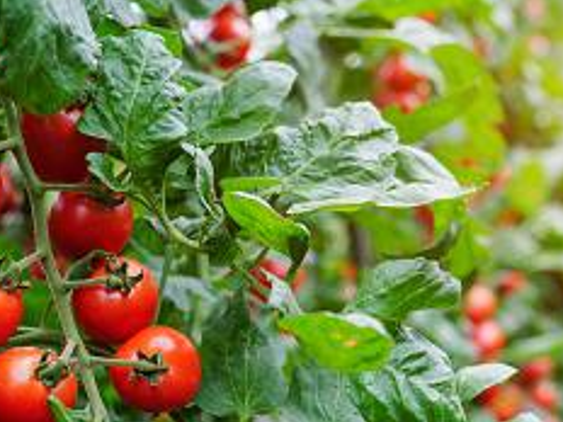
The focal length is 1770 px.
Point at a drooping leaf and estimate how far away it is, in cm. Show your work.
Location: (241, 365)
Edge pixels: (231, 301), (246, 415)
Apparent span = √((246 − 231)² + (415 − 301)²) = 115 px
Physical span ≈ 4.2 cm
Depth = focal length × physical span / apparent span = 1770 × 4.2 / 115 = 64.6 cm
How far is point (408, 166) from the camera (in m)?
0.64
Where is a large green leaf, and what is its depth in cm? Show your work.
Location: (137, 100)
Edge pixels: (132, 32), (144, 178)
Apparent span = √((144 − 132)² + (178 − 32)²) = 146 px
Physical span ≈ 4.7 cm
Depth = focal length × physical span / apparent span = 1770 × 4.7 / 146 = 57.0 cm
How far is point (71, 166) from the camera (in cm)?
60.0
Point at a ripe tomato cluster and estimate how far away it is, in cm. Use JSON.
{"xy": [493, 348], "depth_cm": 118.8}
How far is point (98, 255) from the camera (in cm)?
59.4
